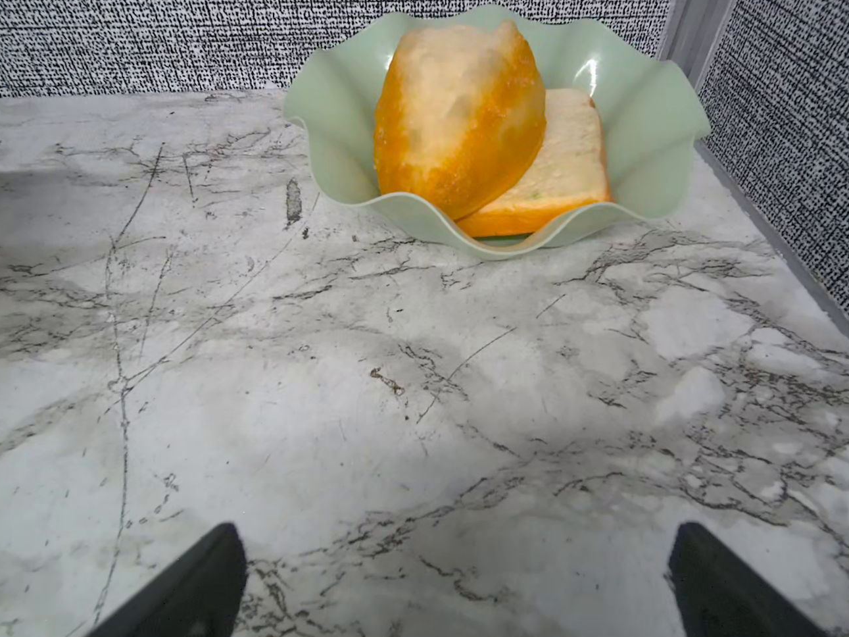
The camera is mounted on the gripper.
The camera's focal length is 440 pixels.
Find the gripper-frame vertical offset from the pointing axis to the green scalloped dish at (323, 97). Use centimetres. 7.2 cm up
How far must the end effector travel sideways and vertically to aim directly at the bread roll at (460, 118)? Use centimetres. 0.2 cm to the left / 6.7 cm up
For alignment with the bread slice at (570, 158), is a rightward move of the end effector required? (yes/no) yes
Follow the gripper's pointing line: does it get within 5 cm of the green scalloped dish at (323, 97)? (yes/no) no
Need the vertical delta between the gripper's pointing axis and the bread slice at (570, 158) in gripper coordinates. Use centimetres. 4.8 cm up
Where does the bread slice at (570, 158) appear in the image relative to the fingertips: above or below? above
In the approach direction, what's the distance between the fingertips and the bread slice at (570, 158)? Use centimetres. 17.3 cm
